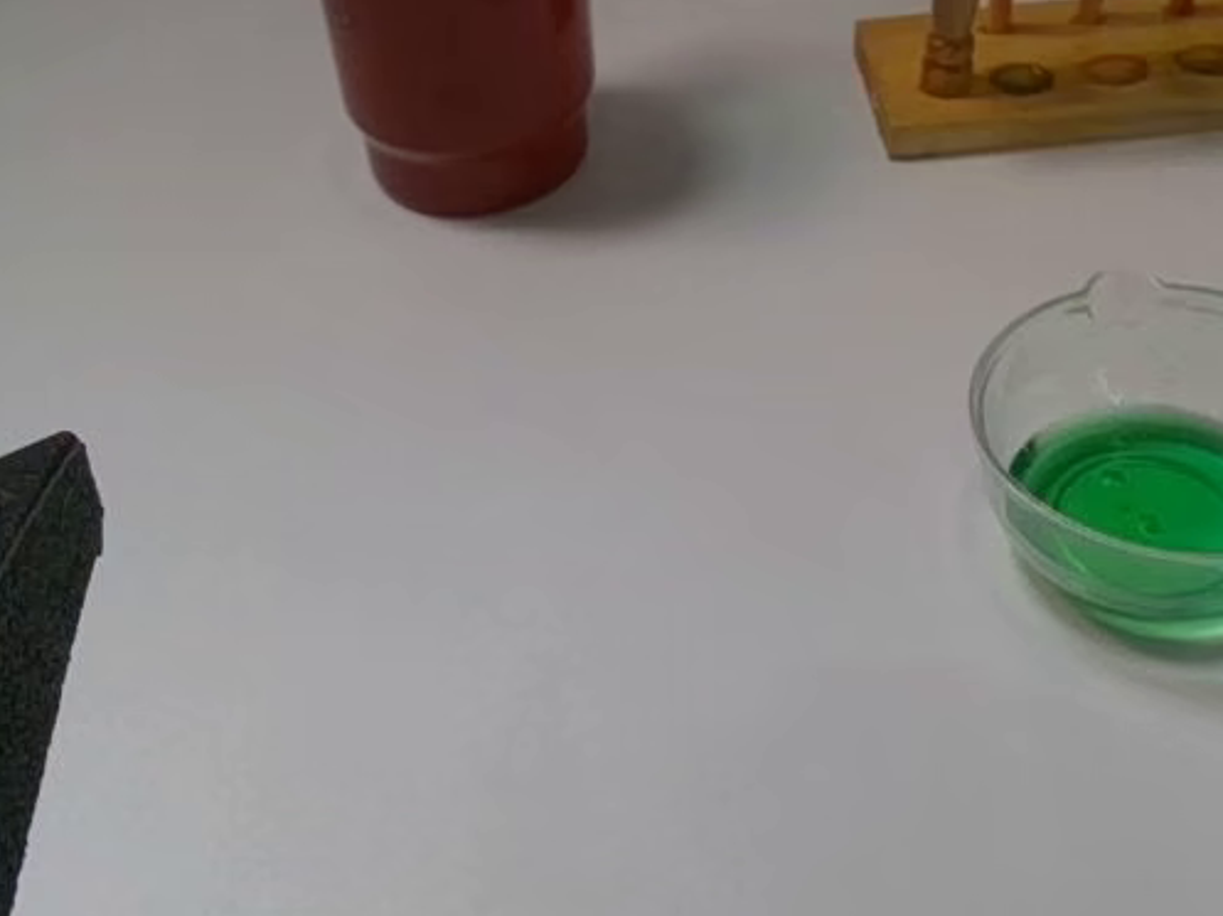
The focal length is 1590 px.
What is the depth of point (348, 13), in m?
0.44
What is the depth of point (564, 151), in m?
0.49
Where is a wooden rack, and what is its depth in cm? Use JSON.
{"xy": [1192, 57], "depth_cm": 49.6}
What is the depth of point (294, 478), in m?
0.41
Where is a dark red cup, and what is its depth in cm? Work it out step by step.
Location: (449, 8)
Endpoints: (330, 26), (586, 16)
Span in the image = sqrt((586 - 330)^2 + (26 - 16)^2) = 256 px
True span: about 7.2 cm
Distance from the camera = focal length * true span / span in the image = 1590 * 7.2 / 256 = 44.7 cm
